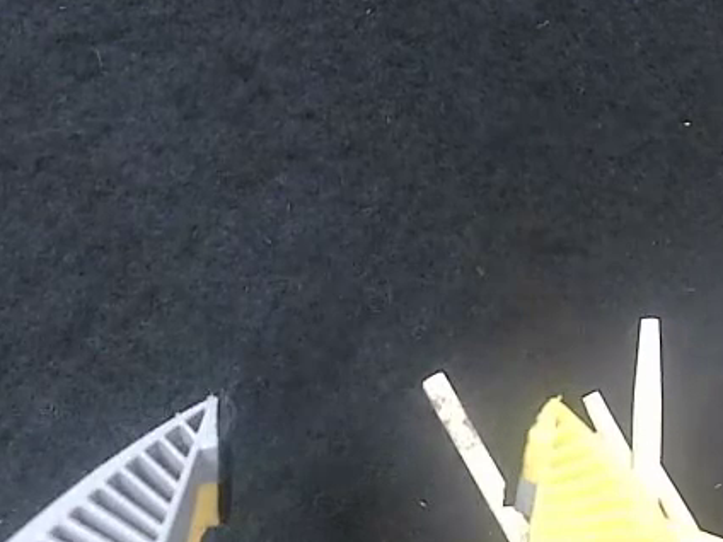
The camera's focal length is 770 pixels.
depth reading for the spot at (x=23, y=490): 6.2 inches.
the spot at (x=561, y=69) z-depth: 8.9 inches.
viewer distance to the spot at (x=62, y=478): 6.3 inches.
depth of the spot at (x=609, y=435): 7.2 inches.
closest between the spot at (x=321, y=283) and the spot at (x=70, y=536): The spot at (x=70, y=536).
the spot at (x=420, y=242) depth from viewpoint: 7.7 inches.
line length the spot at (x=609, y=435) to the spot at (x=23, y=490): 5.2 inches.
